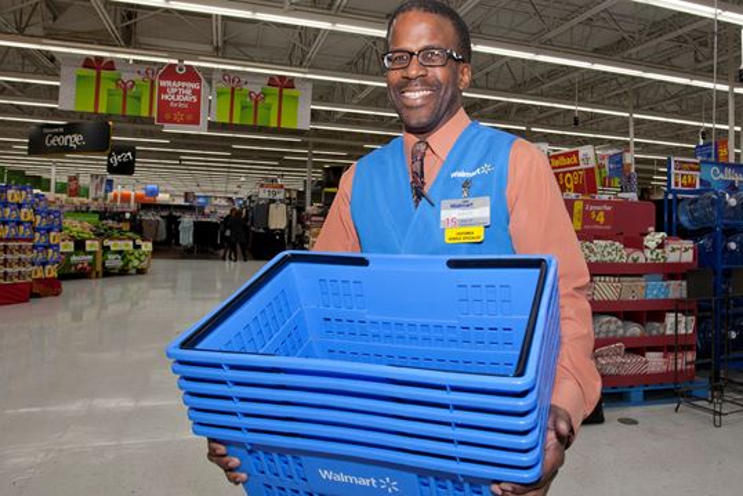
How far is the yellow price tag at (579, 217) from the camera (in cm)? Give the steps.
Edges: (579, 200), (577, 230)
True size ≈ 23.8 cm
Apparent size = √((579 − 577)² + (230 − 200)²) = 30 px
Focal length ≈ 540 px
Depth = focal length × true size ÷ apparent size = 540 × 23.8 ÷ 30 = 428.4 cm
